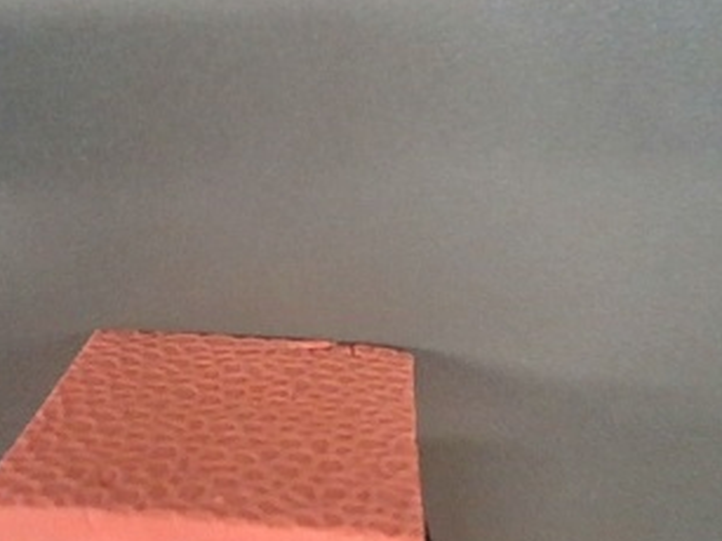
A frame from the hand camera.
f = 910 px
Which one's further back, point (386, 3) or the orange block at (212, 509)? Point (386, 3) is farther.
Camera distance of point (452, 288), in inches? About 6.4 in.
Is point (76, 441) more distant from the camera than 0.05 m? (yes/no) yes
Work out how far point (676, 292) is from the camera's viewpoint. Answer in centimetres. 16.4 cm.
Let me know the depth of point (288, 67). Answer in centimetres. Looks like 15.0 cm.
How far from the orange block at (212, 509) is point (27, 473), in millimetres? That's roughly 25 mm.
